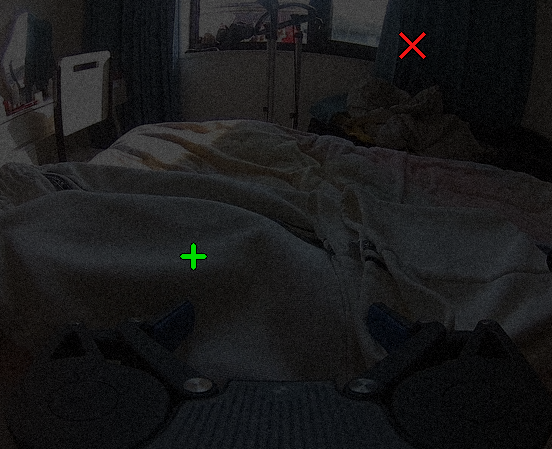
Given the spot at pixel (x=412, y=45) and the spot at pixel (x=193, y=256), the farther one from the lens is the spot at pixel (x=412, y=45).
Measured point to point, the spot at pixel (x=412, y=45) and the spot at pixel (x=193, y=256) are 174.7 centimeters apart.
